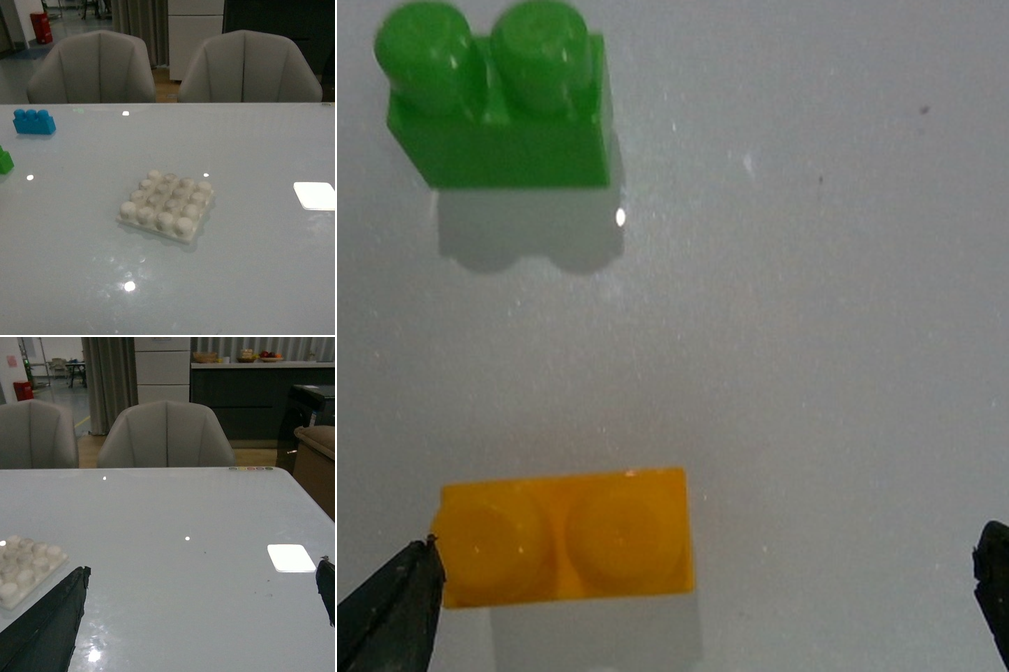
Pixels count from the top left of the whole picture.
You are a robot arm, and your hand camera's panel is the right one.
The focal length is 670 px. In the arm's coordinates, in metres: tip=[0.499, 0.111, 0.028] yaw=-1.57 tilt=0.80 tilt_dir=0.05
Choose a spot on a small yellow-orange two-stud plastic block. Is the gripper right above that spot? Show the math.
Small yellow-orange two-stud plastic block: pixel (567, 539)
Spot straight below the gripper: (675, 545)
Offset right in the picture ~ -0.025 m
Offset up in the picture ~ 0.001 m
Picture right, in the arm's axes = (cos(yaw), sin(yaw)) = (cos(-1.57), sin(-1.57)) = (0.001, -1.000)
Picture up, in the arm's axes = (-sin(yaw), cos(yaw)) = (1.000, 0.001)
Move = offset right * picture right + offset up * picture up = -0.025 * (0.001, -1.000) + 0.001 * (1.000, 0.001) = (0.001, 0.025) m
Goal = tip + move = (0.499, 0.111) + (0.001, 0.025) = (0.500, 0.136) m
Length of the move = sqrt(0.001**2 + 0.025**2) = 0.025 m
Lined up (within 0.02 m)? 0.025 >= 0.02, so no
